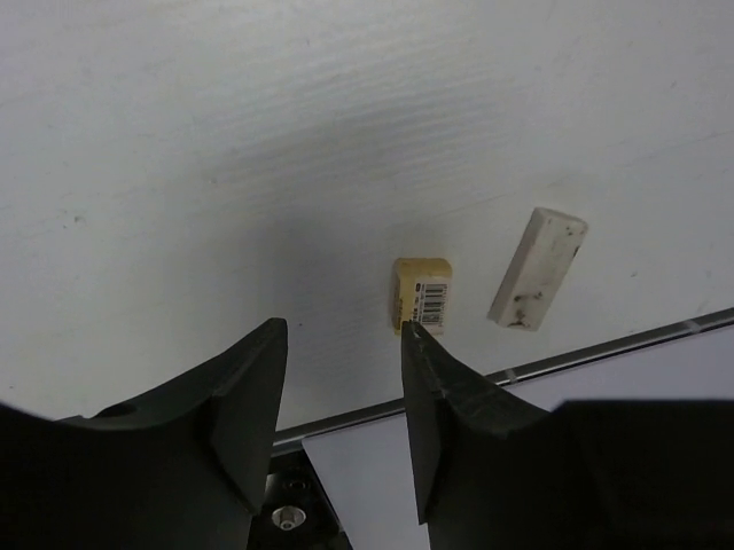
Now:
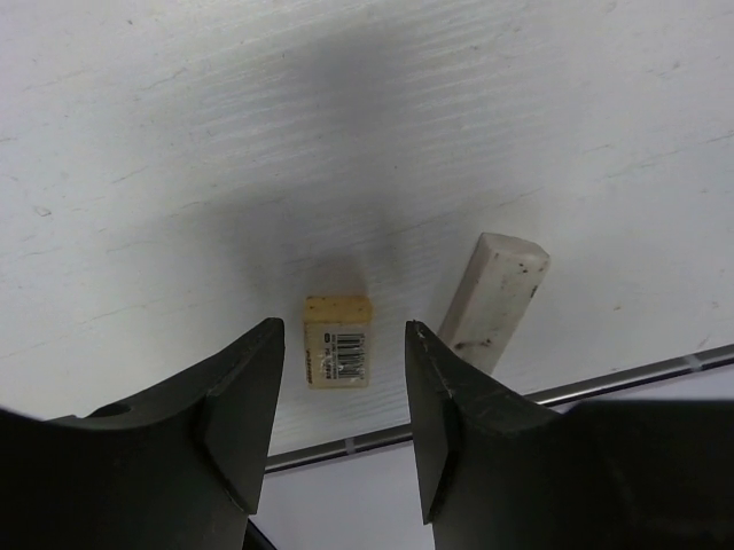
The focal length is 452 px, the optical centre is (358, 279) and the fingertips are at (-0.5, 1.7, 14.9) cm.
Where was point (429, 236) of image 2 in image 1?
[494, 209]
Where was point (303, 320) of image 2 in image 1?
[399, 272]
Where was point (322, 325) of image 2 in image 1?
[414, 276]
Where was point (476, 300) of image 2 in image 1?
[531, 260]
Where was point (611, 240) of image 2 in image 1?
[631, 215]
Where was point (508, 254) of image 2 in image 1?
[558, 220]
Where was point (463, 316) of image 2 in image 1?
[520, 273]
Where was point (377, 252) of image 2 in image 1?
[454, 222]
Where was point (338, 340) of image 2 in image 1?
[426, 290]
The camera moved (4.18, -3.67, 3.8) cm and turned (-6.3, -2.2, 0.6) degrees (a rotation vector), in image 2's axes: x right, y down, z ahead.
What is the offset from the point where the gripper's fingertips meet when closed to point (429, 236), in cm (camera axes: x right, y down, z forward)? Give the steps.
In image 1: (494, 209)
Lens distortion: small
With the camera's turn undone = (494, 209) rotated by (6.3, 2.2, -0.6) degrees = (516, 154)
Shift in x = 516 − 429 = 87 px
Pixels from centre = 516 − 358 = 158 px
Depth = (focal length × move right − pixels from centre × move ahead) ÷ shift = (452 × 4.18 − 158 × 3.8) ÷ 87 = (1889.36 − 600.4) ÷ 87 = 1288.96 ÷ 87 = 14.8 cm
Right of the camera = (x − centre x) × depth ÷ focal length = (429 − 358) × 14.8 ÷ 452 = 2.3 cm
Down from the camera = (y − centre y) × depth ÷ focal length = (236 − 279) × 14.8 ÷ 452 = -1.4 cm
Offset = (right, down, depth) − fingertips = (2.3, -1.4, 14.8) − (-0.5, 1.7, 14.9) = (2.8, -3.1, -0.1) cm
Between the fingers? no
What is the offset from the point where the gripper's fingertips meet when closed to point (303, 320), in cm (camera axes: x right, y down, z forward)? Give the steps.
In image 1: (399, 272)
Lens distortion: small
With the camera's turn undone = (399, 272) rotated by (6.3, 2.2, -0.6) degrees = (417, 221)
Shift in x = 417 − 303 = 114 px
Pixels from centre = 417 − 358 = 59 px
Depth = (focal length × move right − pixels from centre × move ahead) ÷ shift = (452 × 4.18 − 59 × 3.8) ÷ 114 = (1889.36 − 224.2) ÷ 114 = 1665.16 ÷ 114 = 14.6 cm
Right of the camera = (x − centre x) × depth ÷ focal length = (303 − 358) × 14.6 ÷ 452 = -1.8 cm
Down from the camera = (y − centre y) × depth ÷ focal length = (320 − 279) × 14.6 ÷ 452 = 1.3 cm
Offset = (right, down, depth) − fingertips = (-1.8, 1.3, 14.6) − (-0.5, 1.7, 14.9) = (-1.3, -0.4, -0.3) cm
Between the fingers? yes
